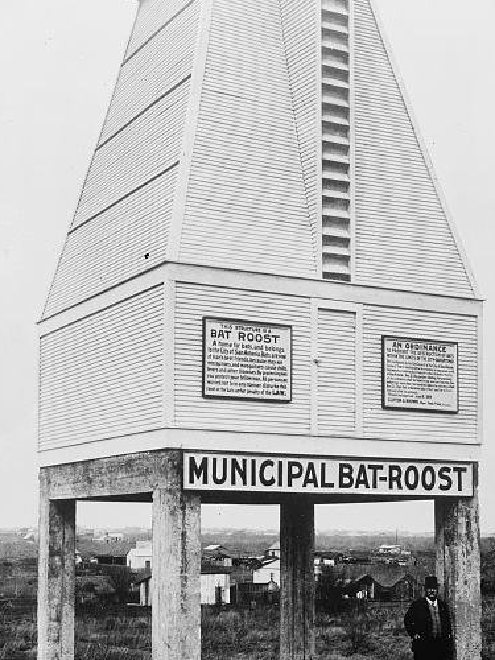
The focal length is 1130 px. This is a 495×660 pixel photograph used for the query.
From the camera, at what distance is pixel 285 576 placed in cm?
1709

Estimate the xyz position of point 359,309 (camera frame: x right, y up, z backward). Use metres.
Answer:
(1.35, 0.24, -13.56)

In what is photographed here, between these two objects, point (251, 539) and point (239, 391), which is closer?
point (239, 391)

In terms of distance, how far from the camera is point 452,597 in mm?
13842

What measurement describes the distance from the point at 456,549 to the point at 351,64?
6.15 meters

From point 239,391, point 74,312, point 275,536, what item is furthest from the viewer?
point 275,536

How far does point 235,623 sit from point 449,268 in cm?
2521

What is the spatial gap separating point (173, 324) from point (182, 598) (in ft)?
9.77

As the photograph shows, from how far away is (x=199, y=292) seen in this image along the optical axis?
41.3 feet

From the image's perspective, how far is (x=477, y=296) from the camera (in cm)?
1456

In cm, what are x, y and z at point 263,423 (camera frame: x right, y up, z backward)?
(18, -105, -1273)

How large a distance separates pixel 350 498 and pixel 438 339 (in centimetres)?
269

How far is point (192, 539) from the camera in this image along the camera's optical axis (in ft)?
40.2

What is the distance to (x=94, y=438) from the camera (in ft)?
46.3

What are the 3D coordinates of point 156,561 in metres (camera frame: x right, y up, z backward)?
(-1.01, -2.55, -12.34)

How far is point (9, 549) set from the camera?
38615mm

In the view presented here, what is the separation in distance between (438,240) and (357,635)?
25.7 m

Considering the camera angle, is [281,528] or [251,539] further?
[251,539]

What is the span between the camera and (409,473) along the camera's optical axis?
1375cm

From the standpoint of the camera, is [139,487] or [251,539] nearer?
[139,487]

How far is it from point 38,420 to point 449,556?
611 centimetres

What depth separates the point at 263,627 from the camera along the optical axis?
37462 mm

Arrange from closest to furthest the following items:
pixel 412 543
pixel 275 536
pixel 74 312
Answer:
pixel 74 312, pixel 275 536, pixel 412 543
